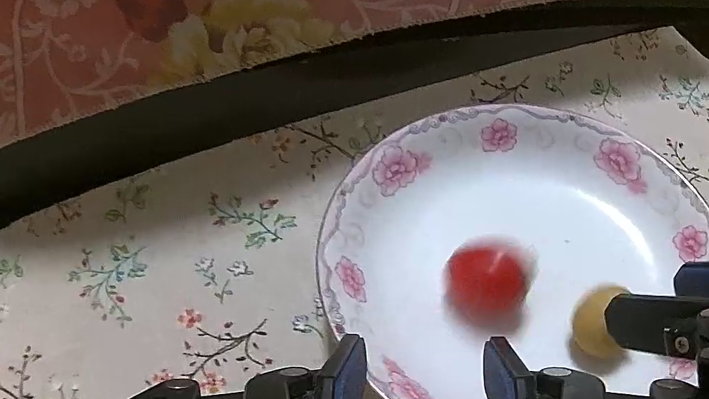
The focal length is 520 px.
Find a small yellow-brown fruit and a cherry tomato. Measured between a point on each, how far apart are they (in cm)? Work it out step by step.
Small yellow-brown fruit: at (590, 334), depth ≈ 19.8 cm
Cherry tomato: at (485, 277), depth ≈ 20.5 cm
Gap across the image ≈ 4.7 cm
Depth gap = 20.5 - 19.8 = 0.7 cm
Total distance = √(gap across the image² + depth gap²) = √(4.7² + 0.7²) = 4.8 cm
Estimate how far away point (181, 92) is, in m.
0.249
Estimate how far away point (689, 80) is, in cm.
34.5
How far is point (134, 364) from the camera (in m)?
0.201
